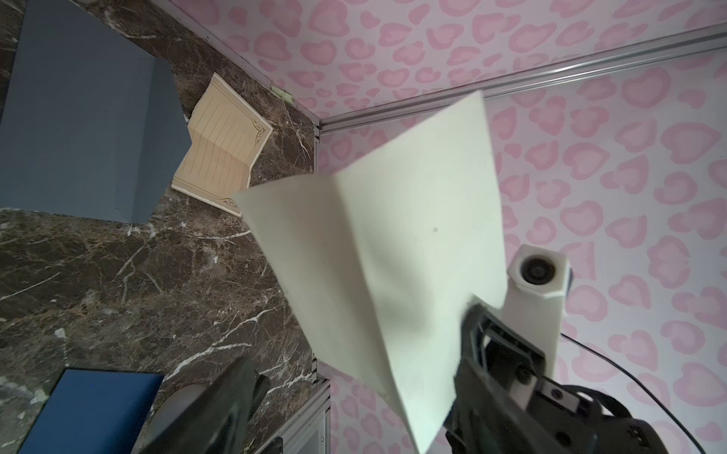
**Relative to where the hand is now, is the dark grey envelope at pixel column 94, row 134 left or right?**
left

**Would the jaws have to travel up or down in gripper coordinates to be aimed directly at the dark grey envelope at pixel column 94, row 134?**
Go up.

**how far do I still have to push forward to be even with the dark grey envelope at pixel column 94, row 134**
Something like 25 centimeters.

